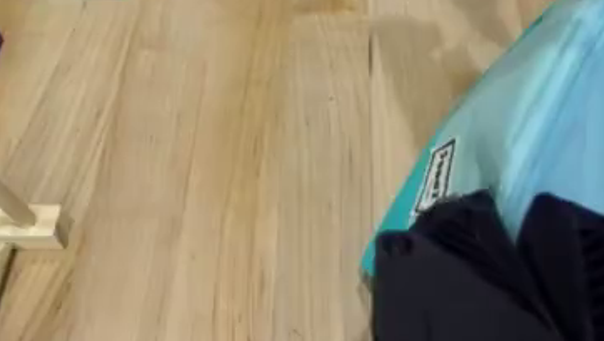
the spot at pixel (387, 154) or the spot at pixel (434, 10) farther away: The spot at pixel (434, 10).
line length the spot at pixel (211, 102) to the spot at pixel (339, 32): 0.09 meters.
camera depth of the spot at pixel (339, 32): 0.35 meters.
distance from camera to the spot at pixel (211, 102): 0.33 meters.
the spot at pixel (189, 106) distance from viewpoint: 0.33 meters.
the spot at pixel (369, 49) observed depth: 0.34 meters.
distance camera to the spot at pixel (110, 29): 0.36 meters.
